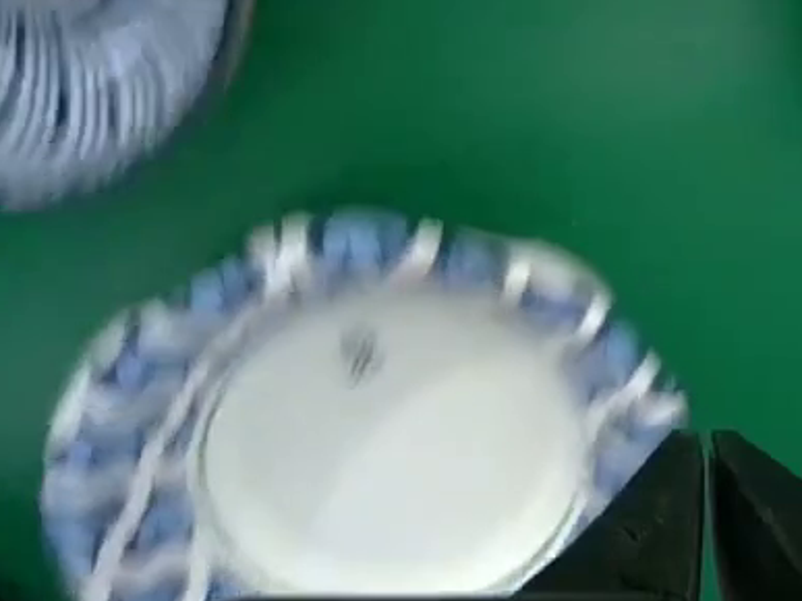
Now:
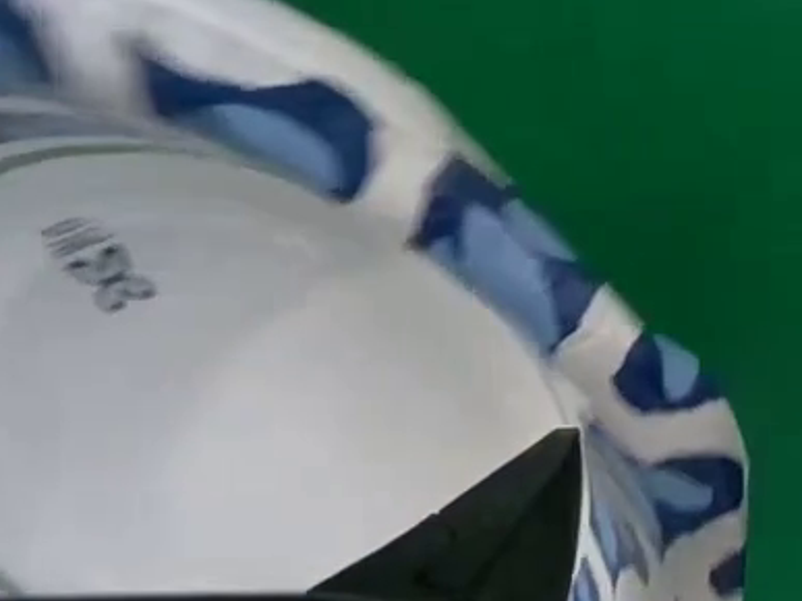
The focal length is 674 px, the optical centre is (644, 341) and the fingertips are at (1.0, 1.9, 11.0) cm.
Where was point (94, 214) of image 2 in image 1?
[368, 320]
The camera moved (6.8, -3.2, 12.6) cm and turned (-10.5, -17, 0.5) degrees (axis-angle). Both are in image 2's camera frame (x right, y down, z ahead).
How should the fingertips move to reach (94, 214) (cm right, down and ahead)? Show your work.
Same point in image 1: (368, 320)
Lens distortion: small
Corrected for the turn = (368, 320) rotated by (10.5, 17, -0.5) degrees = (578, 201)
Shift in x = 578 - 94 = 484 px
Pixels from centre = 578 - 644 = -66 px
Depth = (focal length · move right - pixels from centre · move ahead) / shift = (674 · 6.8 - (-66) · 12.6) / 484 = (4583.2 - (-831.6)) / 484 = 5414.8 / 484 = 11.2 cm
Right of the camera ≈ -9.3 cm
Down from the camera ≈ -2.1 cm
From the fingertips = (right, down, depth) - fingertips = (-9.3, -2.1, 11.2) - (1.0, 1.9, 11.0) = (-10.3, -4.0, 0.2) cm
Between the fingers? no
